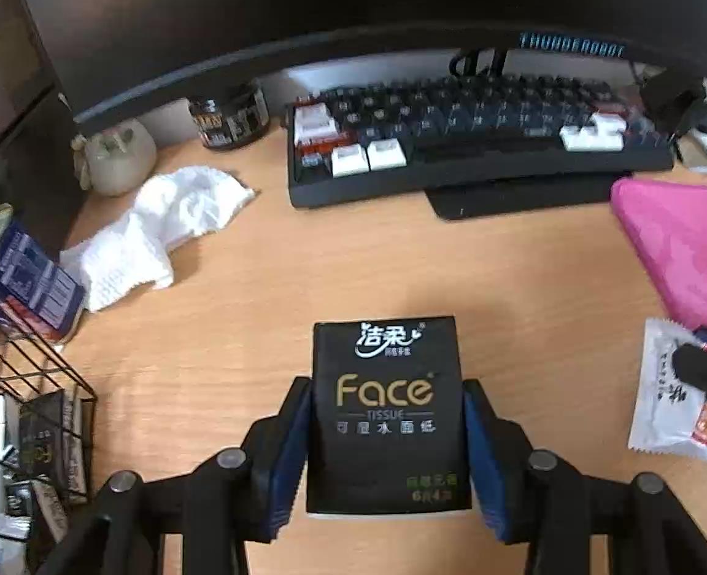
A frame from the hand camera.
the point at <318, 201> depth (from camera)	22.0 cm
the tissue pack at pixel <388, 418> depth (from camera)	10.3 cm
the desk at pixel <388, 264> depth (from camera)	19.7 cm
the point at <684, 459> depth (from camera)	11.0 cm
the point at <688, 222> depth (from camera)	18.4 cm
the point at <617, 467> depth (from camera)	11.9 cm
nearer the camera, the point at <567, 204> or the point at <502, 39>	the point at <502, 39>
